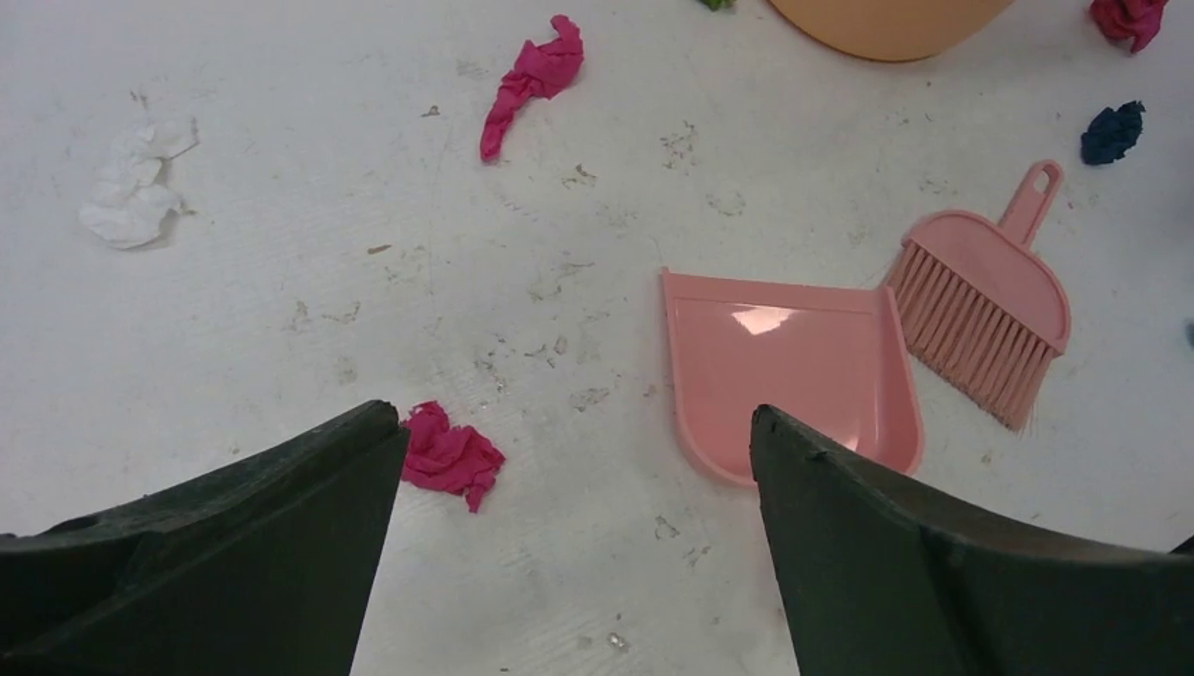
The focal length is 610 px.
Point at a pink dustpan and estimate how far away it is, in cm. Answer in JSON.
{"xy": [789, 345], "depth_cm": 35.7}
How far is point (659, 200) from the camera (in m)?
0.37
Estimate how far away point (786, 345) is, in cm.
35.7
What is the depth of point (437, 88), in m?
0.36
